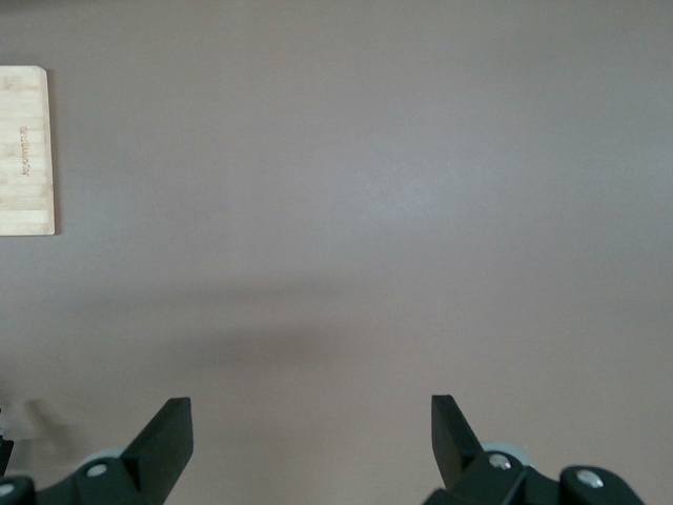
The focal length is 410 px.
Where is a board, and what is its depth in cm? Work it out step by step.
Position in the image: (26, 176)
Opposite edges: (27, 66), (27, 235)
Size in the image = 235 − 66 = 169 px
Real size ≈ 23.8 cm
Distance from the camera = focal length × real size ÷ size in the image = 410 × 23.8 ÷ 169 = 57.7 cm
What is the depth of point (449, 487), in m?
0.087
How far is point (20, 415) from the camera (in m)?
0.617
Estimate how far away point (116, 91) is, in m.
0.588
